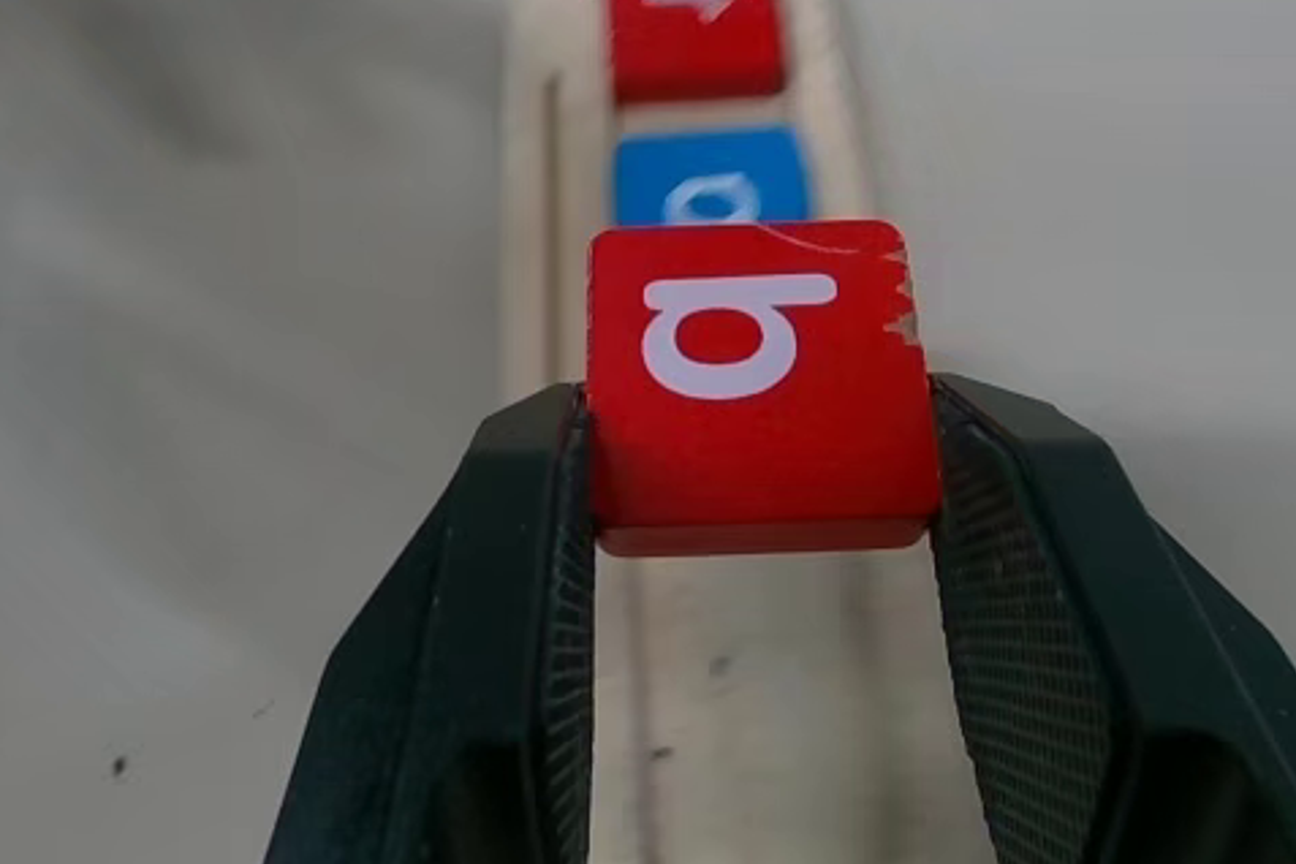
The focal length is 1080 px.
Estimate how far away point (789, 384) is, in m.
0.095
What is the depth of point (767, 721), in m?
0.145
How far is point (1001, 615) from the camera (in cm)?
7.7
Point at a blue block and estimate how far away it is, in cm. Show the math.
Position in the image: (699, 177)
Edges: (615, 179), (805, 173)
Span in the image = sqrt((805 - 615)^2 + (179 - 173)^2) = 190 px
Real span ≈ 3.2 cm
Depth = focal length * real span / span in the image = 1080 * 3.2 / 190 = 18.2 cm
